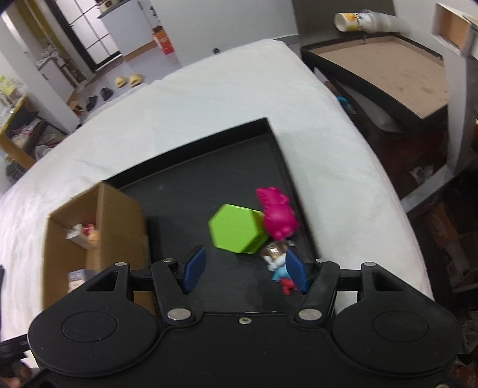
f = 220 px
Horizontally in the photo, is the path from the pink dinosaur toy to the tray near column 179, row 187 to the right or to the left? Left
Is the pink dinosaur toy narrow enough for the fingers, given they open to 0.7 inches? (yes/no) No
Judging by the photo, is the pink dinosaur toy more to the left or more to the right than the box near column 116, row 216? Right
